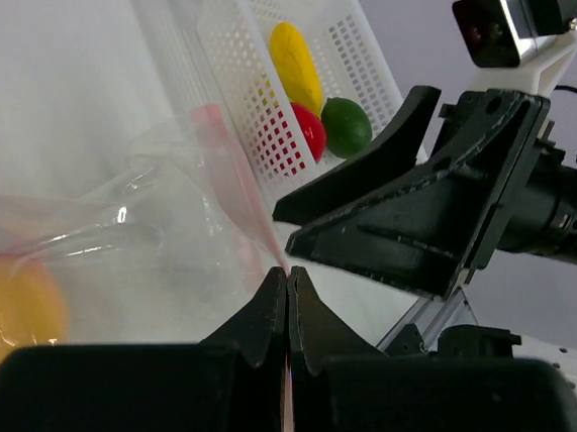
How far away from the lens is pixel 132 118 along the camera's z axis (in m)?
0.362

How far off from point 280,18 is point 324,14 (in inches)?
2.78

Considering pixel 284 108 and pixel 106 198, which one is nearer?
pixel 106 198

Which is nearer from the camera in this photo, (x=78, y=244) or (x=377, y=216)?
(x=377, y=216)

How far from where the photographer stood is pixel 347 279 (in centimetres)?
50.5

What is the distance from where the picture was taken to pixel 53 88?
0.320 metres

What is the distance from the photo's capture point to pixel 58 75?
326 millimetres

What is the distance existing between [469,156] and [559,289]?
604 mm

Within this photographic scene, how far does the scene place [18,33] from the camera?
31.5 cm

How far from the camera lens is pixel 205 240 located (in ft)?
1.227

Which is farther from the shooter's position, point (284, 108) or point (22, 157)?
point (284, 108)

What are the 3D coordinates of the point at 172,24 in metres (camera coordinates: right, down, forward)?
(-0.129, -0.212, 0.438)

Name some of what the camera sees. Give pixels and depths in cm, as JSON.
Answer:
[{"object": "pale plastic basket", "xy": [228, 43], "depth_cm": 40.2}]

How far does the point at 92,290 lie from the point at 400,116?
248 mm

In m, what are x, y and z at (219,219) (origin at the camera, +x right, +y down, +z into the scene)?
(-0.068, 0.004, 0.388)

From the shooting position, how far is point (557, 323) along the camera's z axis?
0.652 m

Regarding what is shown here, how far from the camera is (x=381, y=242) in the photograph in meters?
0.191

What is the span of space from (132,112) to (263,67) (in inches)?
5.01
